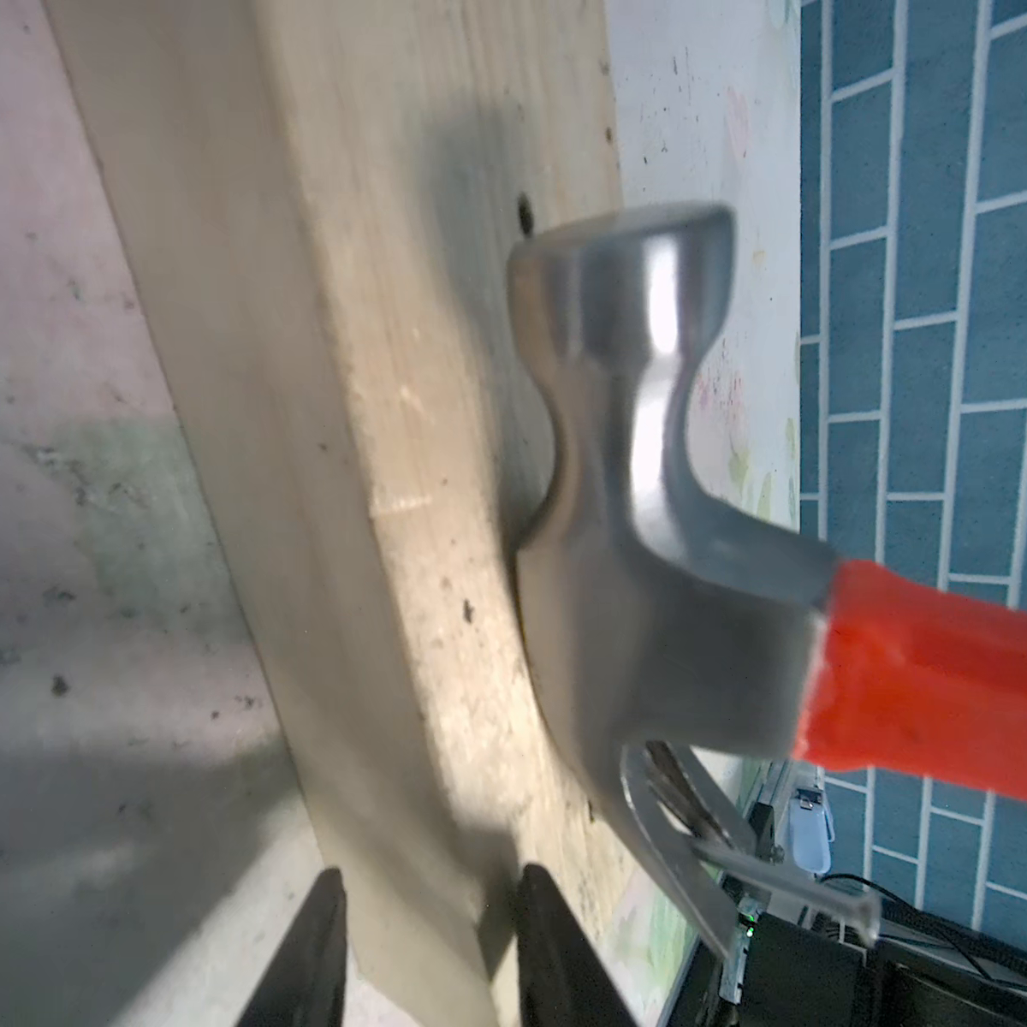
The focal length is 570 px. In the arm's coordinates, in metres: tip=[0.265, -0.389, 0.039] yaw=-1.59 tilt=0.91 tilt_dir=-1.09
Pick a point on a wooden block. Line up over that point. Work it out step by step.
Wooden block: pixel (324, 144)
Where the gripper would land: (429, 876)
Gap right in the picture ≈ -0.029 m
Gap up in the picture ≈ 0.092 m
Picture right, in the arm's axes = (cos(yaw), sin(yaw)) = (cos(-1.59), sin(-1.59)) = (-0.019, -1.000)
Picture up, in the arm's axes = (-sin(yaw), cos(yaw)) = (1.000, -0.019)
Move = gap right * picture right + gap up * picture up = -0.029 * (-0.019, -1.000) + 0.092 * (1.000, -0.019) = (0.093, 0.027) m
Target = tip + move = (0.265, -0.389) + (0.093, 0.027) = (0.358, -0.362) m
Distance to move = sqrt(0.093^2 + 0.027^2) = 0.097 m
Lined up to begin with (within 0.02 m)? 0.097 >= 0.02, so no
